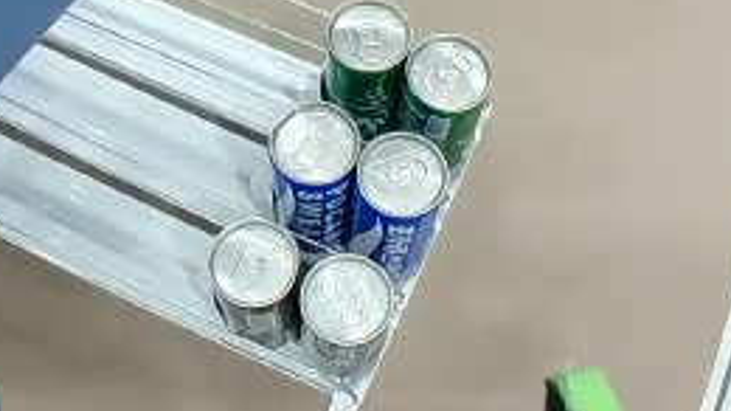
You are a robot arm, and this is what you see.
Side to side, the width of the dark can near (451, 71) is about 48 mm.
